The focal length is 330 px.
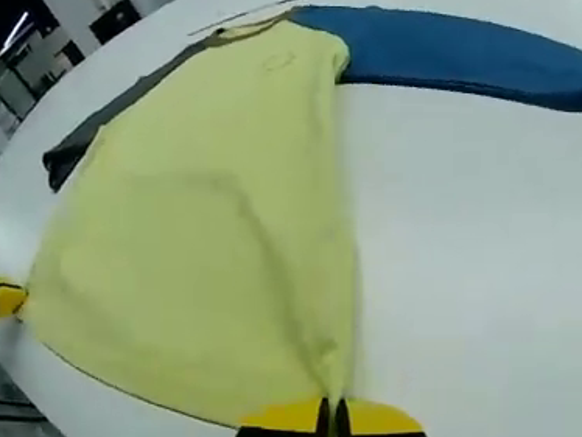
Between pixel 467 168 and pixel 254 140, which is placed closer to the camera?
pixel 467 168

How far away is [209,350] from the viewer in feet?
0.461

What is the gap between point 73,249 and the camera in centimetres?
23.4

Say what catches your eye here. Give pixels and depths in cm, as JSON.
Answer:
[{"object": "grey sleeve", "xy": [84, 136], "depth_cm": 40.1}, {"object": "blue sleeve", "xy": [512, 70], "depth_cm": 18.0}]

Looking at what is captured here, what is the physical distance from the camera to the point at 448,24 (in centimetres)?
24.2

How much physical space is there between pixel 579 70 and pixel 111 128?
45.7 centimetres

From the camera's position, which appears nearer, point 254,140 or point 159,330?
point 159,330

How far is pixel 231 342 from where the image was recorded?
0.139 metres

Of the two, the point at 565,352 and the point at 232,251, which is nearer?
the point at 565,352

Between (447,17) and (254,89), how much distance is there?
201mm

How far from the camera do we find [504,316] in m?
0.107

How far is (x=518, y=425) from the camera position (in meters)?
0.082

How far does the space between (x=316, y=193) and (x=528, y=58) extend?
20.2cm

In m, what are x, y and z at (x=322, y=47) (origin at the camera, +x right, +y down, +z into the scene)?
(0.024, -0.146, 0.252)

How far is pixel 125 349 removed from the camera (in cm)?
16.2

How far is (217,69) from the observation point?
0.998ft

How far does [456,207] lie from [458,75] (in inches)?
4.57

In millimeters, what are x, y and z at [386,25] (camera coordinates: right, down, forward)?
(86, -189, 269)
